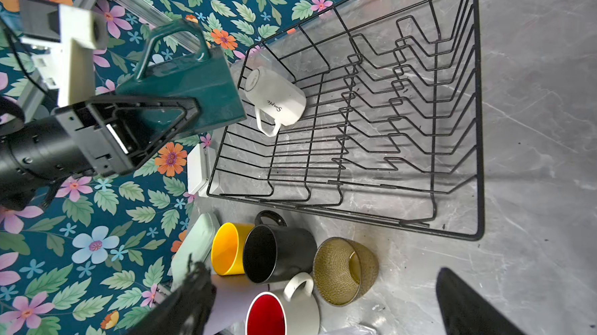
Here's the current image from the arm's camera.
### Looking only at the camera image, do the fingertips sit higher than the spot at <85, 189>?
no

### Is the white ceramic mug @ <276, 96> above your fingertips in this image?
yes

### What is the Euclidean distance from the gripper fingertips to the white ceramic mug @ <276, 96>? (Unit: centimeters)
37.7 cm

